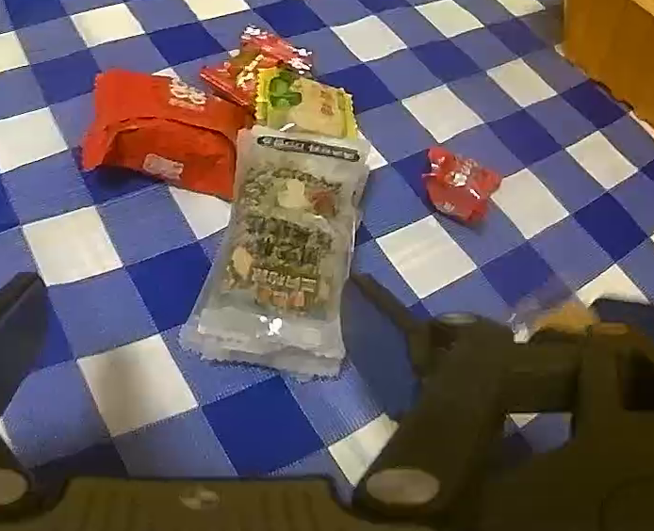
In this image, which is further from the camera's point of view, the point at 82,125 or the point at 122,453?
the point at 82,125

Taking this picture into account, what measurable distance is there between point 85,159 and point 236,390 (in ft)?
0.31

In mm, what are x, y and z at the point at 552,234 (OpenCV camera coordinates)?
(89, -9, 268)

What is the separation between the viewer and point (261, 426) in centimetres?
20.3

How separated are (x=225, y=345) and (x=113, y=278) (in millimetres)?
47

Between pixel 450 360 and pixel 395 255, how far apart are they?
0.508 ft

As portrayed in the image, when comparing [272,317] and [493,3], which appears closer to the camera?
[272,317]

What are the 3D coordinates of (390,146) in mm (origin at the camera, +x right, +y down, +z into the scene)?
(26, -47, 280)

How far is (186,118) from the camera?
23.4 centimetres

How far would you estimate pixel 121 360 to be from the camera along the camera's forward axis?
205 mm

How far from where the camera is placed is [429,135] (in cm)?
28.8

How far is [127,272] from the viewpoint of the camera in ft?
0.73

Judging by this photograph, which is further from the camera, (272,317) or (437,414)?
(272,317)

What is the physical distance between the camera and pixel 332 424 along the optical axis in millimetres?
208

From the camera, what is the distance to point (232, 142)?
240 millimetres

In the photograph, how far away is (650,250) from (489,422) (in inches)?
8.83

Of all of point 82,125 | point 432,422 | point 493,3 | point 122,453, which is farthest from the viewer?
point 493,3

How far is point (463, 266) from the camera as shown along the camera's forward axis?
251 millimetres

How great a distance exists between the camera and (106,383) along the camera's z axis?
20.0 centimetres

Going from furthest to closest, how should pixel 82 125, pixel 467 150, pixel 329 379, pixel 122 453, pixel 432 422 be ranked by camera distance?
1. pixel 467 150
2. pixel 82 125
3. pixel 329 379
4. pixel 122 453
5. pixel 432 422

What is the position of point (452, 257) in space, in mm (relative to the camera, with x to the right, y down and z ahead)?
(45, -2, 252)

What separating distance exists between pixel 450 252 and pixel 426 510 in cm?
19.3

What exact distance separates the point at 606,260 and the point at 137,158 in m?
0.18
